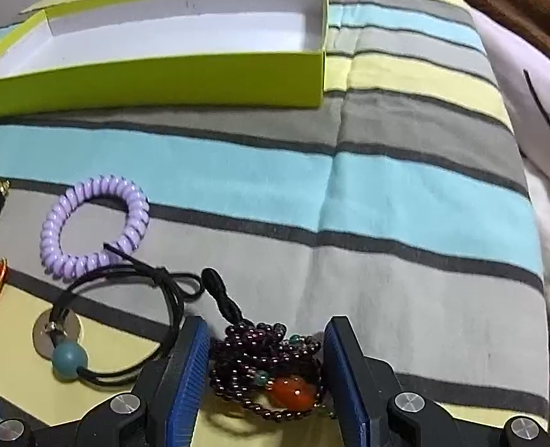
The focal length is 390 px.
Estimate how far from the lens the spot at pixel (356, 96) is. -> about 207 mm
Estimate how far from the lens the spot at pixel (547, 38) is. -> about 403 mm
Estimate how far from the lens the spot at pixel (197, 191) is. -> about 173 mm
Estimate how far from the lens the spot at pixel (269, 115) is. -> about 204 mm
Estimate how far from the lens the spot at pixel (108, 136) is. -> about 203 mm
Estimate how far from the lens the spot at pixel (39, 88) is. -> about 207 mm
